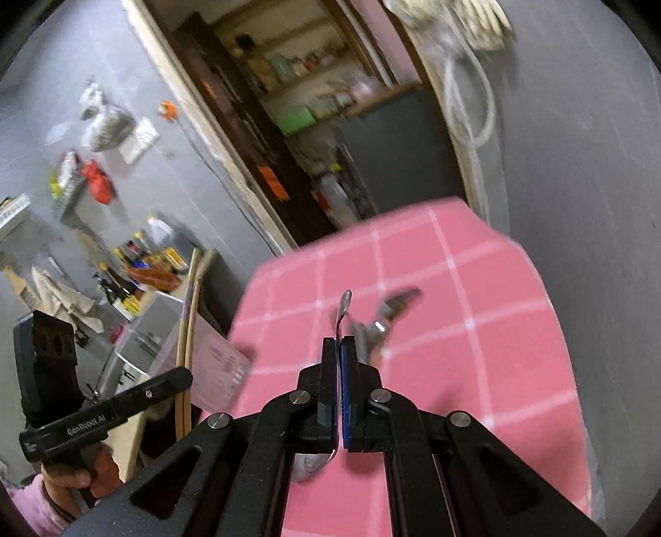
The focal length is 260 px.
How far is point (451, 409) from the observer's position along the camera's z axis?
18.5cm

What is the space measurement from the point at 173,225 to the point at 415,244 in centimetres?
84.3

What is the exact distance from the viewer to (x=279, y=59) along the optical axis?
144.8 centimetres

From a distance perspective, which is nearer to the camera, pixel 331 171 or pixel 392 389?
pixel 392 389

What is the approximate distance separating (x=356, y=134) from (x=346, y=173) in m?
0.766

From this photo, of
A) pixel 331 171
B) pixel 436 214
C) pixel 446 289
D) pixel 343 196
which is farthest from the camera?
pixel 331 171

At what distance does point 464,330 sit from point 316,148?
1.963 metres

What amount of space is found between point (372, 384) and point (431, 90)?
89.3 centimetres

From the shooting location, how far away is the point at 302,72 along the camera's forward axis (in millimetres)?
1531

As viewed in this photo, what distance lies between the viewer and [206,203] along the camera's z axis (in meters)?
0.790

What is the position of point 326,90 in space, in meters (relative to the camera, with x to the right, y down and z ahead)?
(-0.035, -1.365, 1.655)

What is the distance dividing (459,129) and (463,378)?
2.517 feet

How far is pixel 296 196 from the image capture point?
1.529m

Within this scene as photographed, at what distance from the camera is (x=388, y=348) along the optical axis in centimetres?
27.5

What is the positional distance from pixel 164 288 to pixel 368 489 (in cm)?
86.9

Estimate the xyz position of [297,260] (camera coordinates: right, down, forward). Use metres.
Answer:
(-0.061, -0.016, 0.488)

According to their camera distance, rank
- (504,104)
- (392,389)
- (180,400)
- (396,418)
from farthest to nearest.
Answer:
(504,104) → (392,389) → (180,400) → (396,418)

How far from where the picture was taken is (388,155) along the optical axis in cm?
106.3

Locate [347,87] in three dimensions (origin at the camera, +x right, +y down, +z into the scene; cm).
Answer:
(8.9, -98.6, 116.9)

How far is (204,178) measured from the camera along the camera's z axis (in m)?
0.739

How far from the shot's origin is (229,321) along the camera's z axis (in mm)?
1095

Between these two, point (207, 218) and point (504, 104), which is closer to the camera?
point (504, 104)

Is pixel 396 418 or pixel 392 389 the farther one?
pixel 392 389
